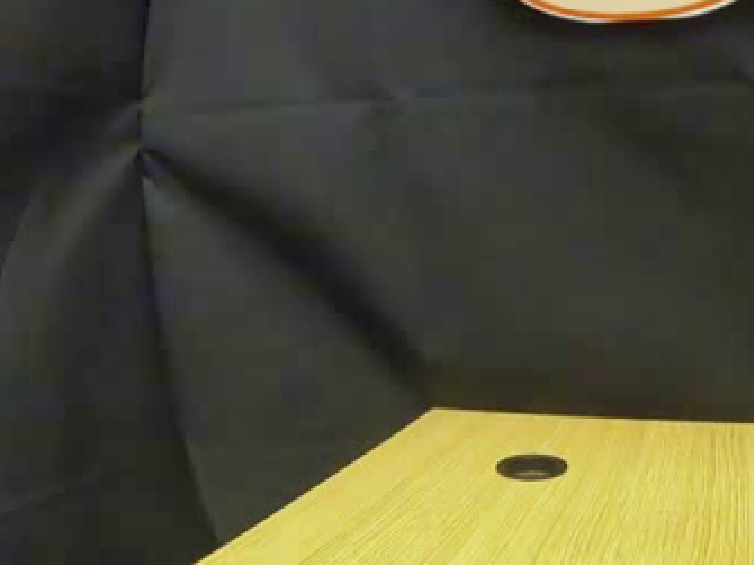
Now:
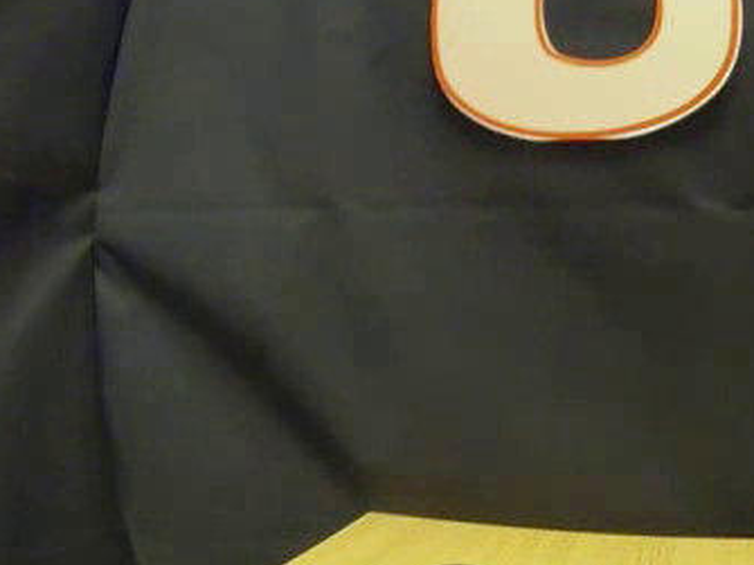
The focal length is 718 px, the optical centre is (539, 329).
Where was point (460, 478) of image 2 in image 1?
[527, 367]
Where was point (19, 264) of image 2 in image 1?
[65, 176]
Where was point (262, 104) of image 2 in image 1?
[309, 3]
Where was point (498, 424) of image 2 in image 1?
[566, 312]
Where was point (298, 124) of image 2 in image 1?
[347, 20]
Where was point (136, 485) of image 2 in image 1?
[194, 396]
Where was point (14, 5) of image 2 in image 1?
out of view
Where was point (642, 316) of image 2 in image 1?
[710, 196]
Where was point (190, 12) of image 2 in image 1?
out of view
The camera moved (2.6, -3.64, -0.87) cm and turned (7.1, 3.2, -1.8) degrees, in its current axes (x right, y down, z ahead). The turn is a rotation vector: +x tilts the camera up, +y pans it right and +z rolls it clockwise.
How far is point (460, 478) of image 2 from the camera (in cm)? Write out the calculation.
Same point in image 1: (527, 367)
Lens distortion: too large to triangulate
Depth by eye ≈ 68.9 cm
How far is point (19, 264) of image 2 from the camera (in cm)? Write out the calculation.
Same point in image 1: (65, 176)
Lens distortion: too large to triangulate
Depth by eye ≈ 53.2 cm
